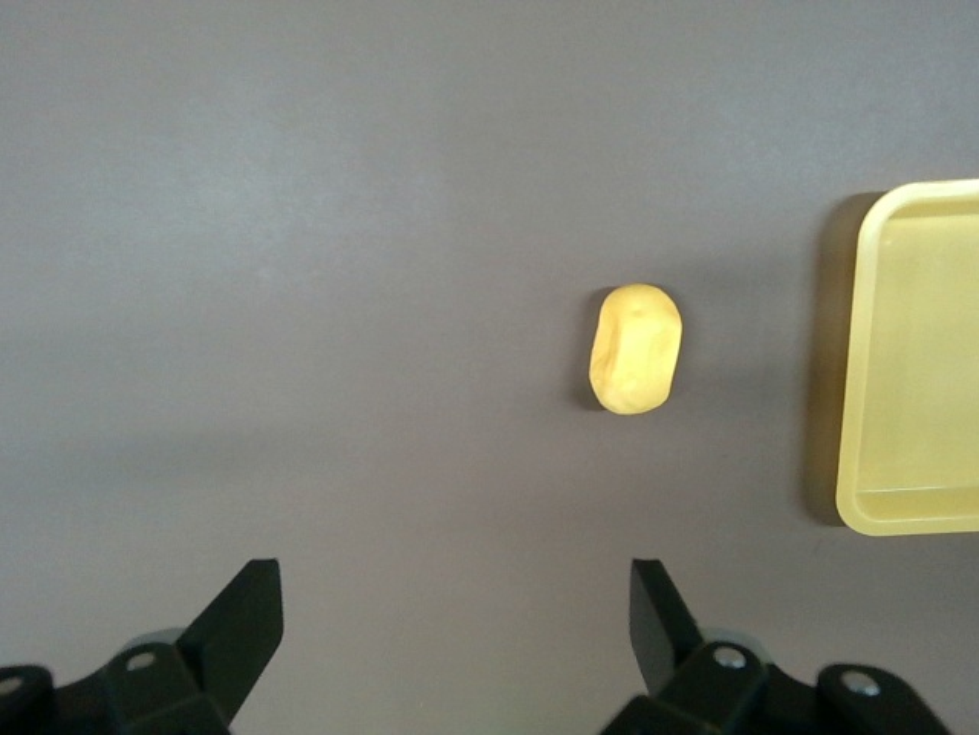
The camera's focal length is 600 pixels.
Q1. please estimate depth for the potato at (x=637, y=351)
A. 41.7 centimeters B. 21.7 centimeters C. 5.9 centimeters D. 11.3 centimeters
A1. A

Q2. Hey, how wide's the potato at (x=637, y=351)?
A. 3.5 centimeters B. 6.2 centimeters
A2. B

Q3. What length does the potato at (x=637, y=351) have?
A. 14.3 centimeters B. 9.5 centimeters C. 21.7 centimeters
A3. B

